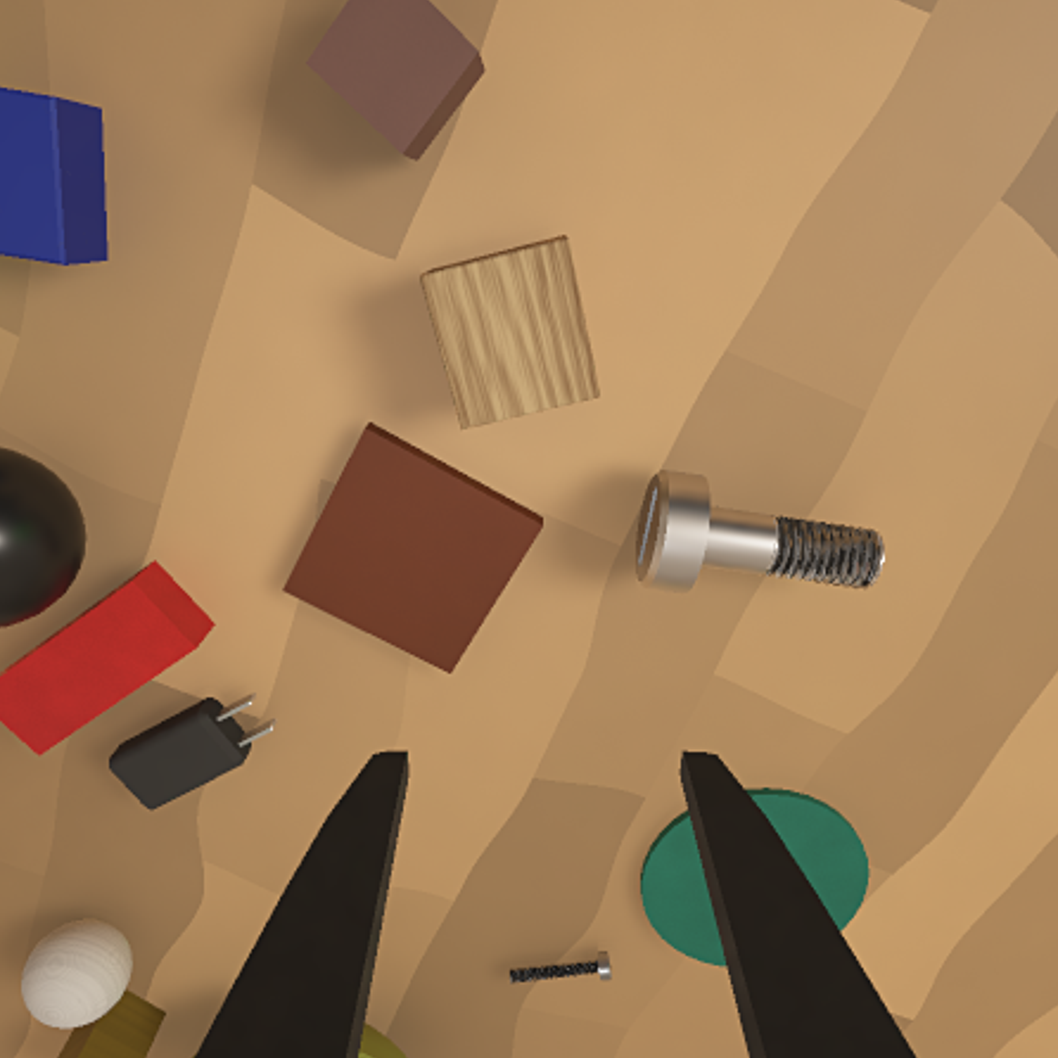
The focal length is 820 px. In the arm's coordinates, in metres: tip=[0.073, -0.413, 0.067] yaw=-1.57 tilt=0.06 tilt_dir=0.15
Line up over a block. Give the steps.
Block: pixel (511, 333)
Spot straight below the gripper: (539, 531)
Gap right in the image ≈ -0.008 m
Gap up in the image ≈ 0.066 m
Image right, in the arm's axes = (cos(yaw), sin(yaw)) = (cos(-1.57), sin(-1.57)) = (0.001, -1.000)
Image up, in the arm's axes = (-sin(yaw), cos(yaw)) = (1.000, 0.001)
Move = gap right · image right + gap up · image up = -0.008 · (0.001, -1.000) + 0.066 · (1.000, 0.001) = (0.066, 0.008) m
Target = tip + move = (0.073, -0.413) + (0.066, 0.008) = (0.139, -0.405) m
Length of the move = √(0.066² + 0.008²) = 0.066 m
Already lined up (within 0.02 m)? 0.066 ≥ 0.02, so no
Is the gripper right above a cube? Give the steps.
Cube: pixel (399, 67)
Spot straight below the gripper: (539, 531)
Gap right in the image ≈ -0.035 m
Gap up in the image ≈ 0.129 m
Image right, in the arm's axes = (cos(yaw), sin(yaw)) = (cos(-1.57), sin(-1.57)) = (0.001, -1.000)
Image up, in the arm's axes = (-sin(yaw), cos(yaw)) = (1.000, 0.001)
Move = gap right · image right + gap up · image up = -0.035 · (0.001, -1.000) + 0.129 · (1.000, 0.001) = (0.129, 0.035) m
Target = tip + move = (0.073, -0.413) + (0.129, 0.035) = (0.202, -0.378) m
Length of the move = √(0.129² + 0.035²) = 0.134 m
Lined up (within 0.02 m)? 0.134 ≥ 0.02, so no
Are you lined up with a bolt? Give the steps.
Bolt: pixel (743, 542)
Spot straight below the gripper: (539, 531)
Gap right in the image ≈ 0.063 m
Gap up in the image ≈ 0.004 m
Image right, in the arm's axes = (cos(yaw), sin(yaw)) = (cos(-1.57), sin(-1.57)) = (0.001, -1.000)
Image up, in the arm's axes = (-sin(yaw), cos(yaw)) = (1.000, 0.001)
Move = gap right · image right + gap up · image up = 0.063 · (0.001, -1.000) + 0.004 · (1.000, 0.001) = (0.004, -0.063) m
Target = tip + move = (0.073, -0.413) + (0.004, -0.063) = (0.077, -0.476) m
Length of the move = √(0.004² + (-0.063)²) = 0.063 m
Lined up (within 0.02 m)? 0.063 ≥ 0.02, so no
